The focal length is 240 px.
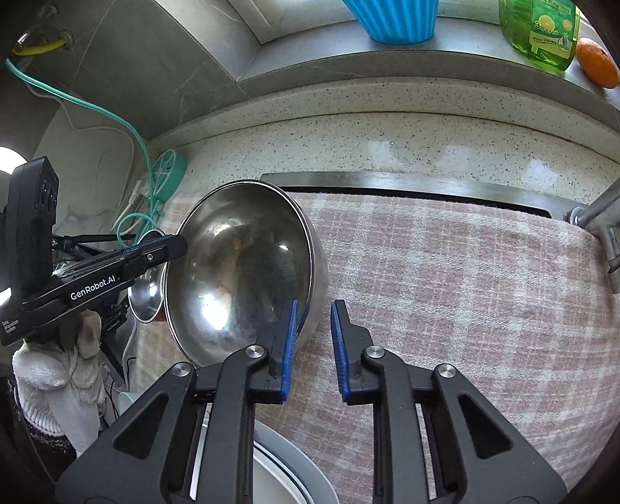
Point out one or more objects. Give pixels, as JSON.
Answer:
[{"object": "white plate", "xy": [282, 469]}, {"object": "white knitted glove", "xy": [58, 371]}]

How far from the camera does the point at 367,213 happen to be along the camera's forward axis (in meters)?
0.21

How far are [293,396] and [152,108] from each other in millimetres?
517

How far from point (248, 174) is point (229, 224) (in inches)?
6.19

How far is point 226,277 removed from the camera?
195 millimetres

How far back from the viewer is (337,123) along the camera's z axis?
0.28 m

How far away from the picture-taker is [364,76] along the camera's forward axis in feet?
0.74

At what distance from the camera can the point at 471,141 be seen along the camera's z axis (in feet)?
0.68

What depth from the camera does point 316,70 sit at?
0.23 meters

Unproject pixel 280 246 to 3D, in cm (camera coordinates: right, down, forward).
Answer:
(-2.3, 0.1, 17.7)

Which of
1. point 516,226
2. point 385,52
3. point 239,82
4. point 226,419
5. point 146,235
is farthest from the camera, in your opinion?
point 239,82

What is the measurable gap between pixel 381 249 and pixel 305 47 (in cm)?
27.3

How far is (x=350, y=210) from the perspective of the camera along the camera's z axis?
21.3cm

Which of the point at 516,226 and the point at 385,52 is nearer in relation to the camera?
the point at 516,226

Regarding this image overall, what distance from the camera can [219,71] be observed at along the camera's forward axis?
0.25 meters

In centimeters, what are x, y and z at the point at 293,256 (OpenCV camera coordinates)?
(-1.2, 0.8, 17.2)

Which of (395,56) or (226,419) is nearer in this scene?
(226,419)

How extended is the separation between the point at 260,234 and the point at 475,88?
271 millimetres
